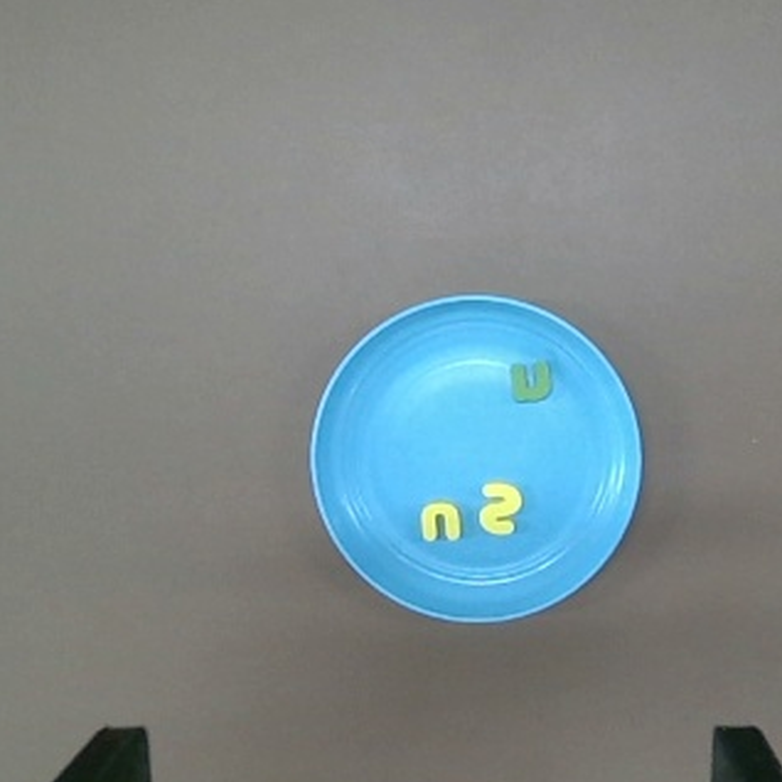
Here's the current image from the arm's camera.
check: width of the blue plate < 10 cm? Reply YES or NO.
NO
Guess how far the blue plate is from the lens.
58.6 cm
